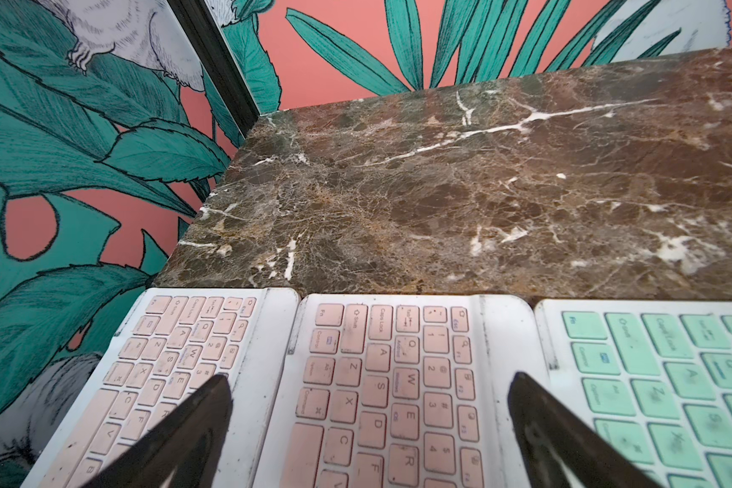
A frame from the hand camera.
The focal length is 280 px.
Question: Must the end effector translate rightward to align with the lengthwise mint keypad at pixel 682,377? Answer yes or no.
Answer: yes

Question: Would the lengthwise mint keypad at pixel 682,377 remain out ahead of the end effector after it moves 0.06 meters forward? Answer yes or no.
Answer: no

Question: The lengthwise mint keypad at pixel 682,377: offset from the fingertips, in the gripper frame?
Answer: right by 0.149 meters, down by 0.032 meters and forward by 0.028 meters

